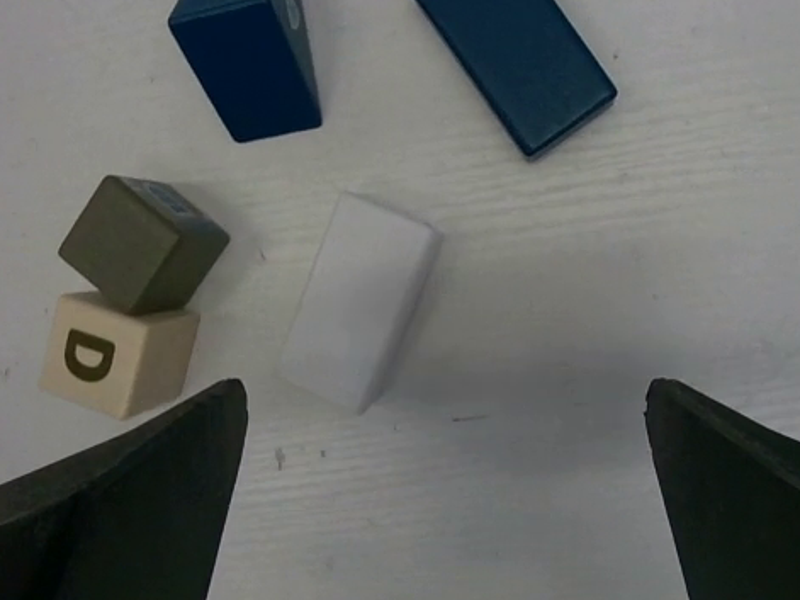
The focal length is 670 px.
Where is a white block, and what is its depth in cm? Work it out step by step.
Pixel: (360, 300)
Edge pixels: (322, 398), (394, 210)
Size in the image = sqrt((394 - 322)**2 + (398 - 210)**2) = 201 px
Actual size ~ 5.9 cm
Depth = focal length * actual size / size in the image = 670 * 5.9 / 201 = 19.7 cm
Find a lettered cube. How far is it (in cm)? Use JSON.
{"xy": [121, 352], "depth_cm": 18.6}
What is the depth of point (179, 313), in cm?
20.4
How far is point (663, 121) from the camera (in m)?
0.186
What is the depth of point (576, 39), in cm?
17.5
